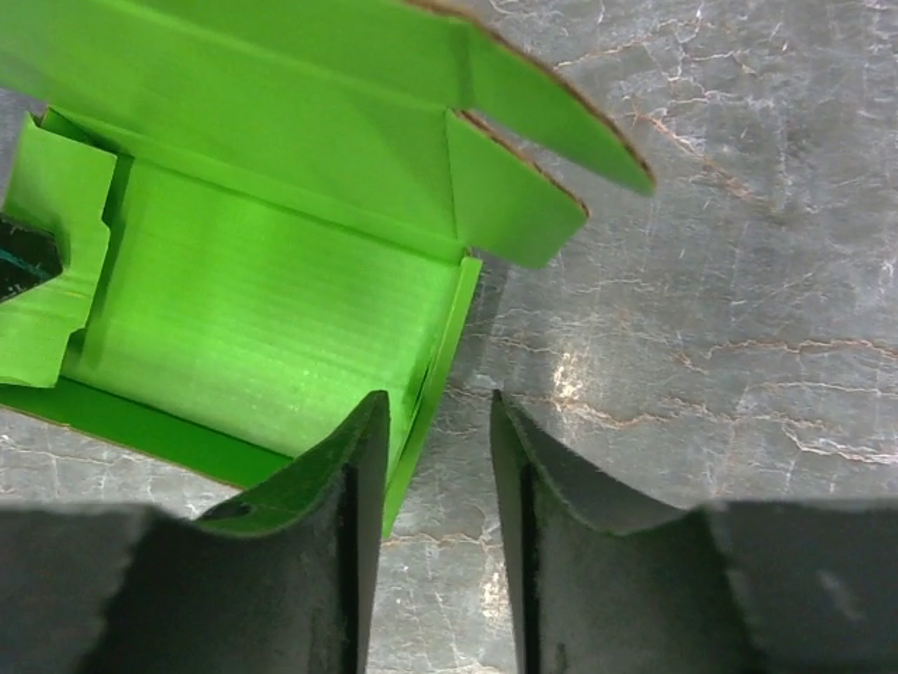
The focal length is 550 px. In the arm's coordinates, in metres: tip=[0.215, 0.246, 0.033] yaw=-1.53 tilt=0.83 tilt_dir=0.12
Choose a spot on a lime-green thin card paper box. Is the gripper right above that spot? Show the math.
Lime-green thin card paper box: pixel (267, 183)
Going straight down, the gripper lands at: (441, 399)
Error right in the picture ≈ -0.049 m
Error up in the picture ≈ 0.063 m
Picture right, in the arm's axes = (cos(yaw), sin(yaw)) = (cos(-1.53), sin(-1.53)) = (0.041, -0.999)
Picture up, in the arm's axes = (-sin(yaw), cos(yaw)) = (0.999, 0.041)
Move = error right × picture right + error up × picture up = -0.049 × (0.041, -0.999) + 0.063 × (0.999, 0.041) = (0.061, 0.052) m
Goal = tip + move = (0.215, 0.246) + (0.061, 0.052) = (0.276, 0.298) m
Length of the move = √(0.061² + 0.052²) = 0.080 m
Lined up (within 0.02 m)? 0.080 ≥ 0.02, so no
